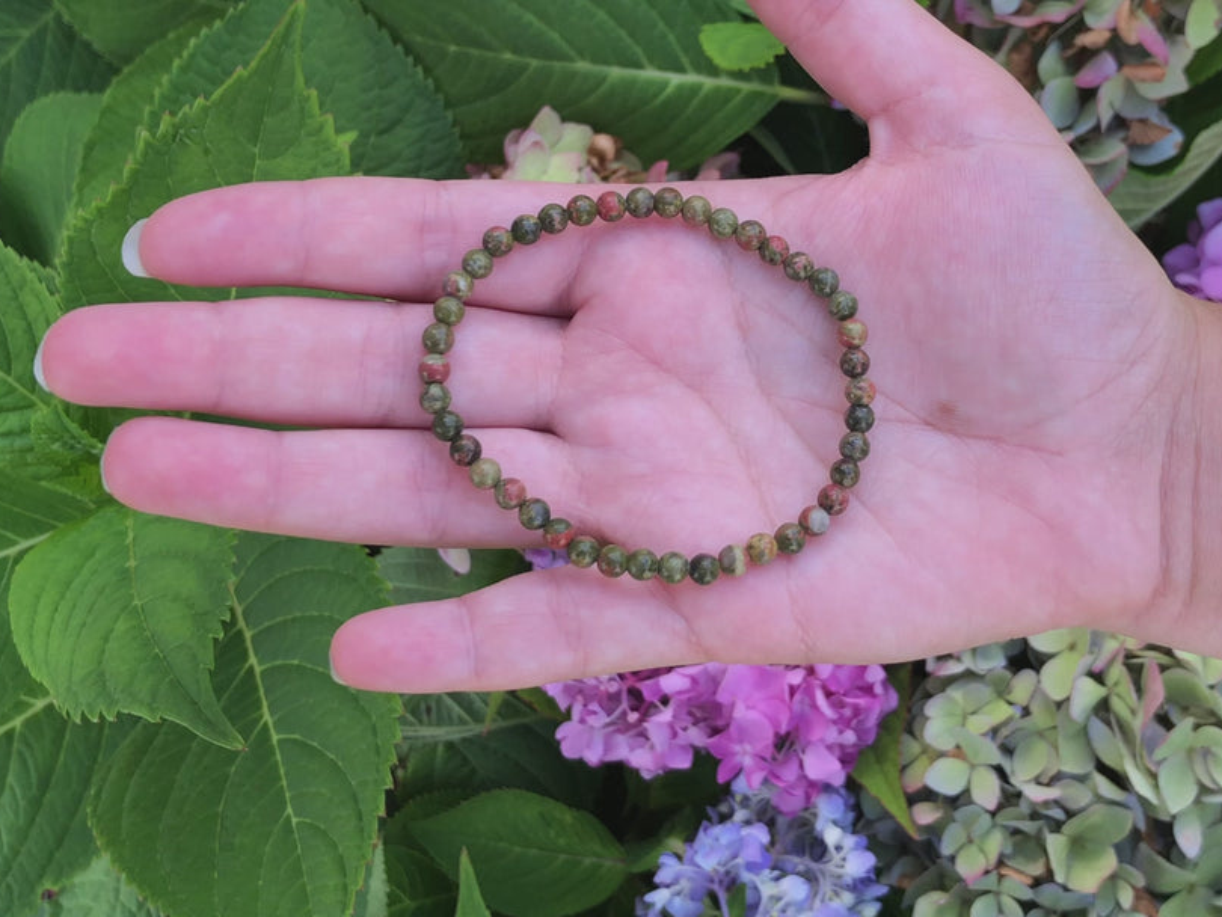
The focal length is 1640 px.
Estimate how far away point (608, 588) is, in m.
0.264
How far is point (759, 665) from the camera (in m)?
0.272
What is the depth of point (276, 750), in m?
0.256
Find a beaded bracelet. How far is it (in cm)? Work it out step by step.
Pixel: (539, 507)
Edge pixels: (435, 314), (865, 454)
Size in the image = √((865 - 435)² + (454 - 314)²) = 452 px
Real size ≈ 7.4 cm
Depth = focal length × real size / size in the image = 1640 × 7.4 / 452 = 26.8 cm
